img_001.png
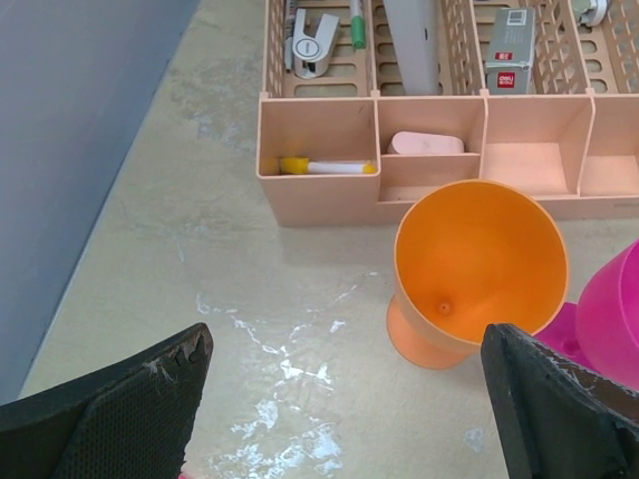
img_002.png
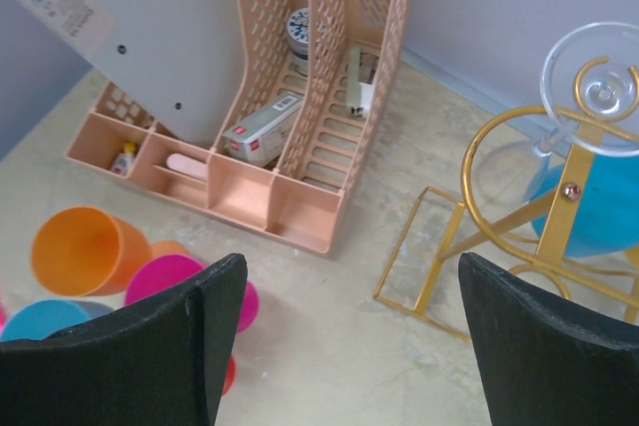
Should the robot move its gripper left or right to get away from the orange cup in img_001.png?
left
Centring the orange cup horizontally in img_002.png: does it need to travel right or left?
right
